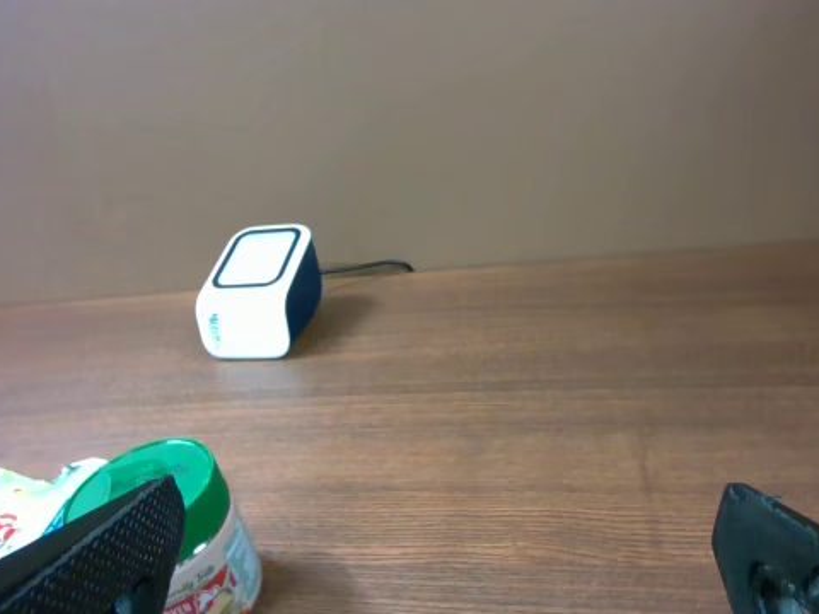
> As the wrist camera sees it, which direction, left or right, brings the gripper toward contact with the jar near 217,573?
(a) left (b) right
(a) left
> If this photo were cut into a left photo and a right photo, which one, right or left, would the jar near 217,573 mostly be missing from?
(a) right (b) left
(a) right
